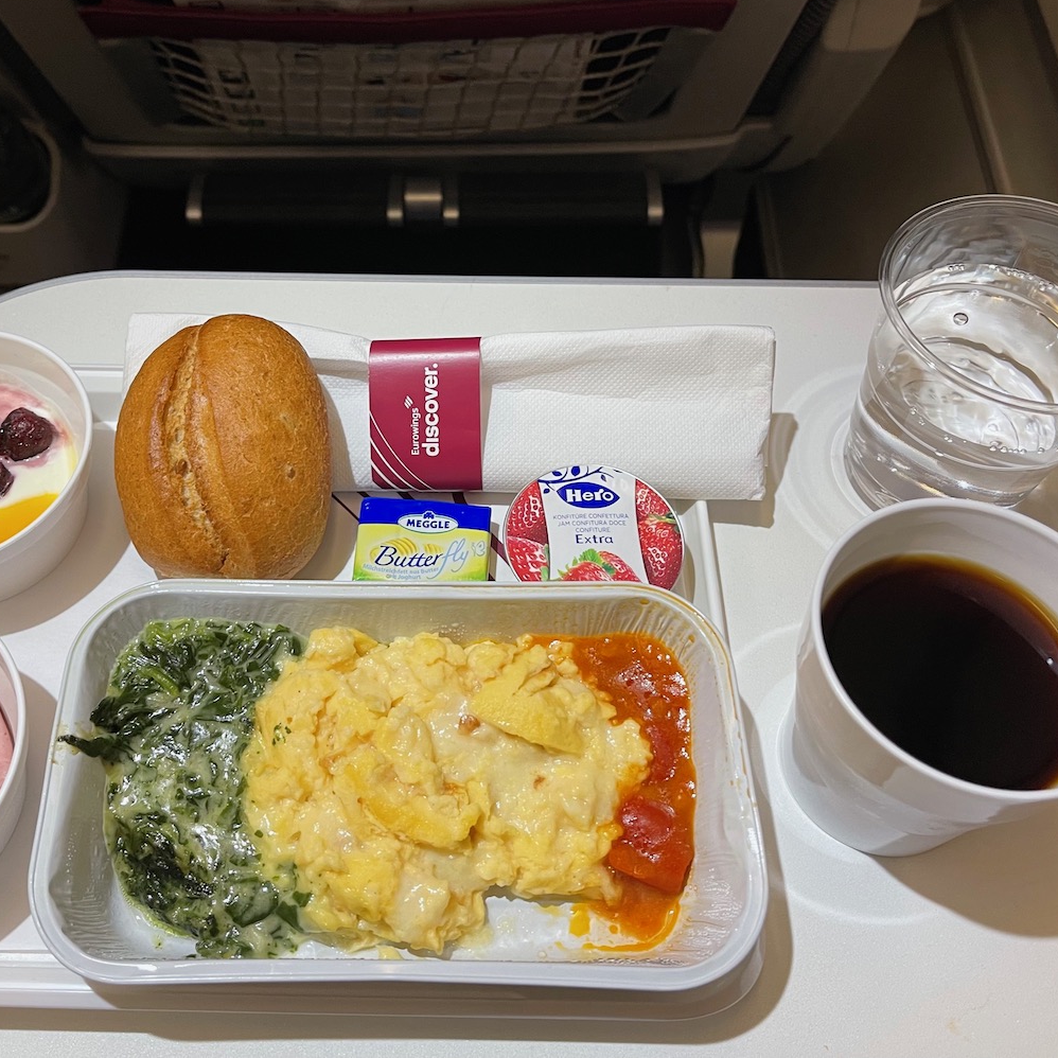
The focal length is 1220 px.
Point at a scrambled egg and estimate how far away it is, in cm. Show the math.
Location: (435, 781)
Endpoints: (247, 791), (645, 772)
Apparent size = sqrt((645 - 247)**2 + (791 - 772)**2) = 398 px
Real size ~ 9.3 cm
Distance = focal length * real size / apparent size = 1220 * 9.3 / 398 = 28.5 cm
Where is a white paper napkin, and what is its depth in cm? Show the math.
Location: (571, 403)
Endpoints: (127, 370), (766, 418)
Apparent size = sqrt((766 - 127)**2 + (418 - 370)**2) = 641 px
Real size ~ 17.3 cm
Distance = focal length * real size / apparent size = 1220 * 17.3 / 641 = 32.9 cm
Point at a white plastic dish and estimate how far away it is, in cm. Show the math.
Location: (518, 924)
Endpoints: (41, 797), (754, 804)
Apparent size = sqrt((754 - 41)**2 + (804 - 797)**2) = 713 px
Real size ~ 16.1 cm
Distance = focal length * real size / apparent size = 1220 * 16.1 / 713 = 27.5 cm
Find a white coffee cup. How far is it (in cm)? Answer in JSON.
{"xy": [897, 778], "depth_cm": 24.8}
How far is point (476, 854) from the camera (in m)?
0.279
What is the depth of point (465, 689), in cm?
29.3
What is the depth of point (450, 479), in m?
0.330
